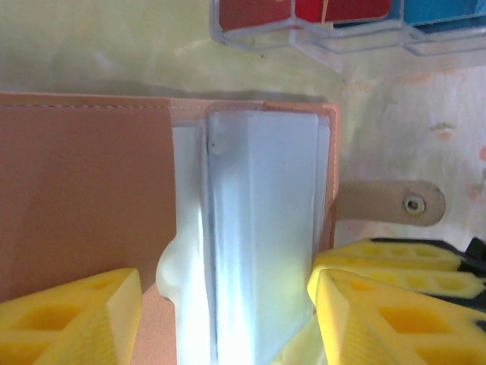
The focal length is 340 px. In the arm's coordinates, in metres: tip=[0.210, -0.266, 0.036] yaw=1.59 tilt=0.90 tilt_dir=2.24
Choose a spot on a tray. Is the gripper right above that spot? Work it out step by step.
Tray: at (317, 39)
Spot straight below the gripper: (186, 250)
Offset right in the picture ≈ 0.038 m
Offset up in the picture ≈ 0.072 m
Picture right, in the arm's axes = (cos(yaw), sin(yaw)) = (cos(1.59), sin(1.59)) = (-0.019, 1.000)
Picture up, in the arm's axes = (-sin(yaw), cos(yaw)) = (-1.000, -0.019)
Move = offset right * picture right + offset up * picture up = 0.038 * (-0.019, 1.000) + 0.072 * (-1.000, -0.019) = (-0.073, 0.037) m
Target = tip + move = (0.210, -0.266) + (-0.073, 0.037) = (0.137, -0.229) m
Distance to move = sqrt((-0.073)^2 + 0.037^2) = 0.082 m
Lined up (within 0.02 m)? 0.082 >= 0.02, so no
